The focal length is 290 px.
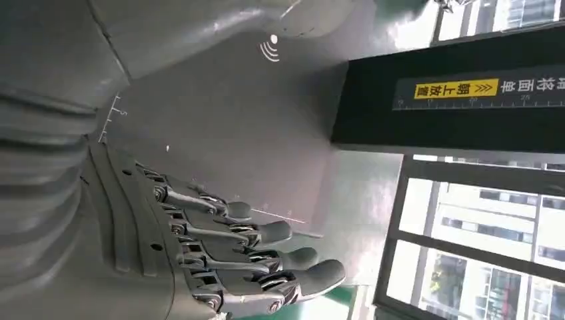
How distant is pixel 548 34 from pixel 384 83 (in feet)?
0.533

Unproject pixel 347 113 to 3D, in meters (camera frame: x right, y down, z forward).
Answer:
(0.091, -0.070, 0.410)

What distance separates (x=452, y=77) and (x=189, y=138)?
29.5 cm

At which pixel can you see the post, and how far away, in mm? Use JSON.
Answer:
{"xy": [460, 93], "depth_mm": 317}

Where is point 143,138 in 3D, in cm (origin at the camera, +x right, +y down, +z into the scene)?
(-10.9, -1.9, 22.3)

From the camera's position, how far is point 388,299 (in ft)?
5.827

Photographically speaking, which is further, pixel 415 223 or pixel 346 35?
pixel 415 223

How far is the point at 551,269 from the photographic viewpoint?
1474 millimetres

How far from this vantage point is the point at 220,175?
0.280 meters

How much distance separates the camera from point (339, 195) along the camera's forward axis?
45.7 centimetres

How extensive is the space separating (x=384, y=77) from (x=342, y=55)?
7.8cm

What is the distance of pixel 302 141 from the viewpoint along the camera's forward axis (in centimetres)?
37.1

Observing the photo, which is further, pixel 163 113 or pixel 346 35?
pixel 346 35

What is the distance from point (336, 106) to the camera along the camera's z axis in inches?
16.64

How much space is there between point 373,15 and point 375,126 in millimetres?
245

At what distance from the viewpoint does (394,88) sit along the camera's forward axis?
0.371 metres

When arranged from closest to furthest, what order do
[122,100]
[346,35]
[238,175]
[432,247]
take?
[122,100] < [238,175] < [346,35] < [432,247]

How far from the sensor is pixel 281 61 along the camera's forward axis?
1.087 feet
